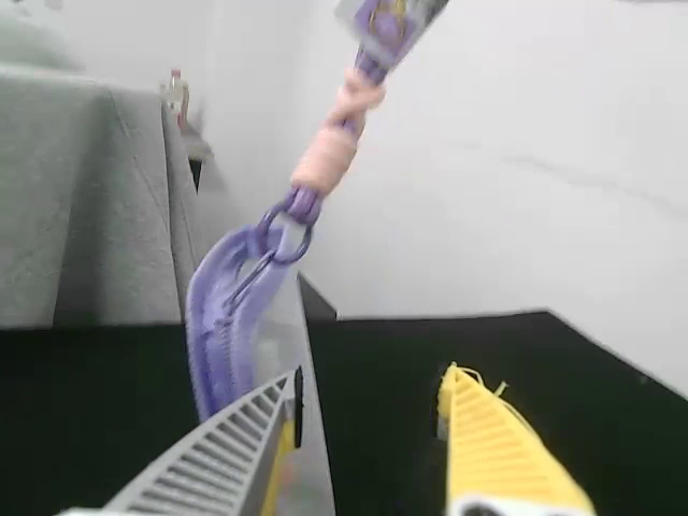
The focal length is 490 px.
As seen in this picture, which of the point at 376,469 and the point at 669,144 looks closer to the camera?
the point at 376,469

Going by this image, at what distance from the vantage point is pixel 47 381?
40.3 centimetres

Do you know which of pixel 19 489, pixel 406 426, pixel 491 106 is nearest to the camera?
pixel 19 489

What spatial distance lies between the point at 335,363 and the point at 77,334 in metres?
0.249

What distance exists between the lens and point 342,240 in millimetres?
1485

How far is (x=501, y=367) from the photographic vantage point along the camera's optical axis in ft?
1.889

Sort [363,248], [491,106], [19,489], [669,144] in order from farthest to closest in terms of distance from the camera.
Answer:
[363,248], [491,106], [669,144], [19,489]

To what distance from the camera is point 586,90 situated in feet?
2.646

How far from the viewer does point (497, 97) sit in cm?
97.2

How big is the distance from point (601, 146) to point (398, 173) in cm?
53.8

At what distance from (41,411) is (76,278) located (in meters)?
0.191

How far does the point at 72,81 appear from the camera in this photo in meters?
0.478

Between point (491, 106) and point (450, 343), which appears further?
point (491, 106)

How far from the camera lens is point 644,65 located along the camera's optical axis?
72.5 centimetres

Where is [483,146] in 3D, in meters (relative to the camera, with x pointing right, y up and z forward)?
(0.307, 0.217, 1.001)

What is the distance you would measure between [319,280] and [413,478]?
121.3 centimetres

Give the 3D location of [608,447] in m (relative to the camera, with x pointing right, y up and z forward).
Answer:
(0.281, -0.198, 0.499)

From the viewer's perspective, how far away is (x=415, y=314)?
1.170m

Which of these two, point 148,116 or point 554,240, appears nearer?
point 148,116

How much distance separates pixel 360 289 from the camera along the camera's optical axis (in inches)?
54.75

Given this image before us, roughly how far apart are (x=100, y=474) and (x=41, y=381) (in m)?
0.117

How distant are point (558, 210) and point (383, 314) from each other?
22.24 inches

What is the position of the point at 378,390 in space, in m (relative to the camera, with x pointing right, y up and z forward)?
(0.045, -0.136, 0.482)
